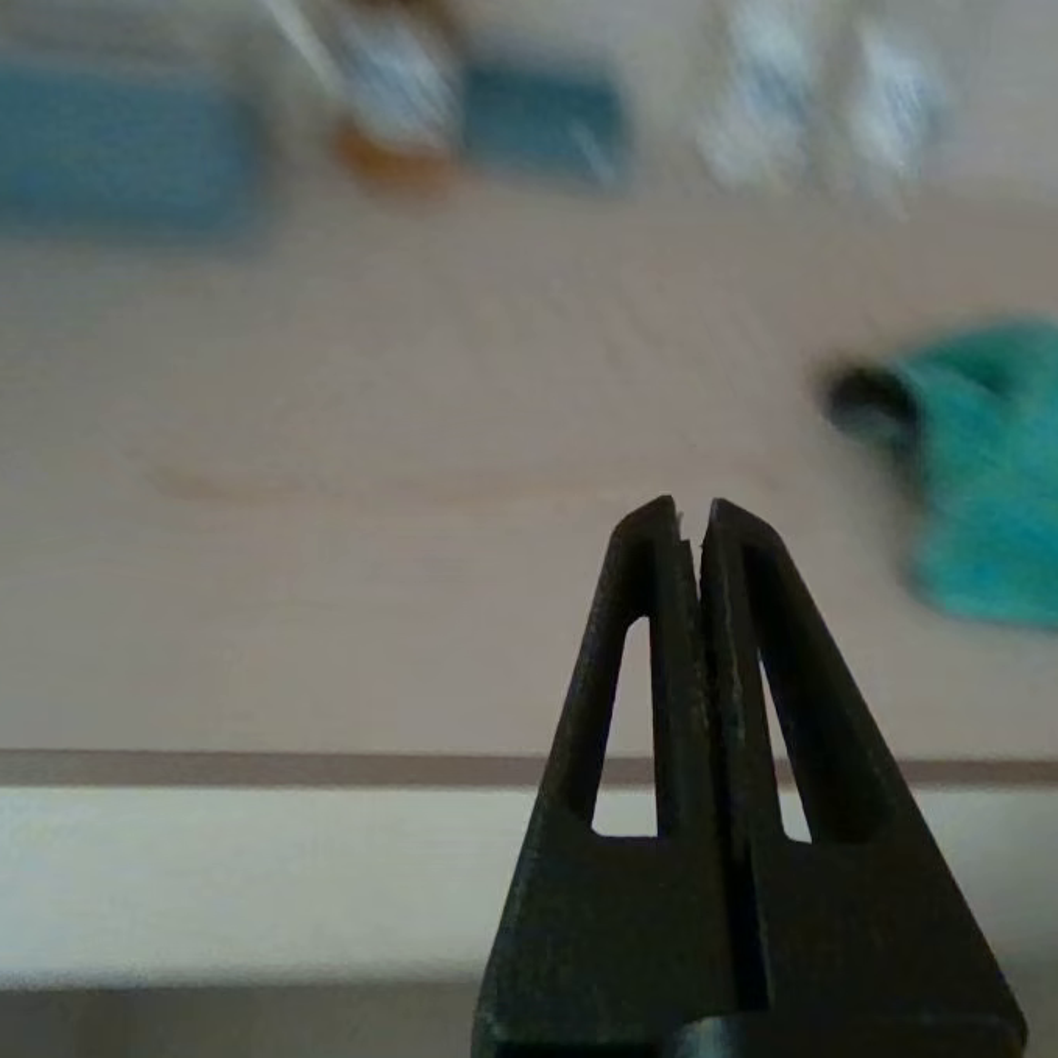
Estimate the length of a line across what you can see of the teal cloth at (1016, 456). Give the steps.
Actual span ≈ 13.7 cm
Endpoints: (1003, 323), (1033, 625)
Apparent span = √((1033 - 1003)² + (625 - 323)²) = 303 px
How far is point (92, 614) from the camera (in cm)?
35.6
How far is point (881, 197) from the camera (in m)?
0.70
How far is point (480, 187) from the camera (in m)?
0.61
